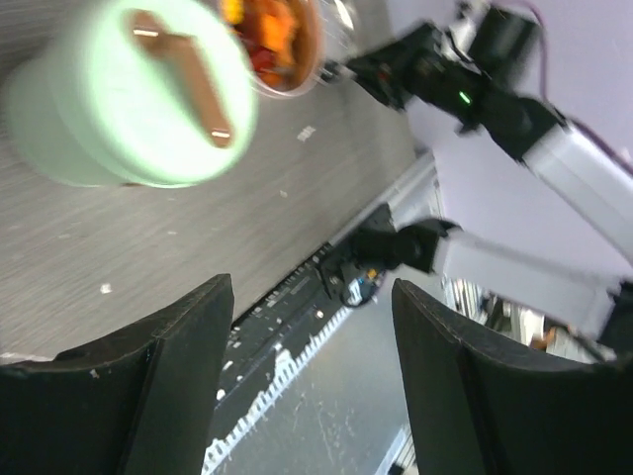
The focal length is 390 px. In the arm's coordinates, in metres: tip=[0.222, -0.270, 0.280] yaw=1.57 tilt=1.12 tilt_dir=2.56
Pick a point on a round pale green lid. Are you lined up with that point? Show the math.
Round pale green lid: at (135, 96)
Where the gripper would land, going straight down: (76, 250)
Offset right in the picture ~ -0.023 m (as if seen from straight overhead; perspective puts the point's pixel right of the landing spot)
Offset up in the picture ~ 0.087 m
Picture right, in the arm's axes = (cos(yaw), sin(yaw)) = (cos(1.57), sin(1.57)) = (0.001, 1.000)
Picture up, in the arm's axes = (-sin(yaw), cos(yaw)) = (-1.000, 0.001)
Move = offset right * picture right + offset up * picture up = -0.023 * (0.001, 1.000) + 0.087 * (-1.000, 0.001) = (-0.087, -0.023) m
Target = tip + move = (0.222, -0.270) + (-0.087, -0.023) = (0.135, -0.293) m
Distance to move = sqrt((-0.087)**2 + (-0.023)**2) = 0.090 m
Lined up (within 0.02 m)? 0.090 >= 0.02, so no
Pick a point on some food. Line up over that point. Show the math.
Food: at (264, 24)
Where the gripper would land, going straight down: (76, 250)
Offset right in the picture ~ 0.159 m
Offset up in the picture ~ 0.232 m
Picture right, in the arm's axes = (cos(yaw), sin(yaw)) = (cos(1.57), sin(1.57)) = (0.001, 1.000)
Picture up, in the arm's axes = (-sin(yaw), cos(yaw)) = (-1.000, 0.001)
Move = offset right * picture right + offset up * picture up = 0.159 * (0.001, 1.000) + 0.232 * (-1.000, 0.001) = (-0.232, 0.159) m
Target = tip + move = (0.222, -0.270) + (-0.232, 0.159) = (-0.010, -0.111) m
Distance to move = sqrt((-0.232)**2 + 0.159**2) = 0.281 m
Lined up before moving (within 0.02 m)? 0.281 >= 0.02, so no
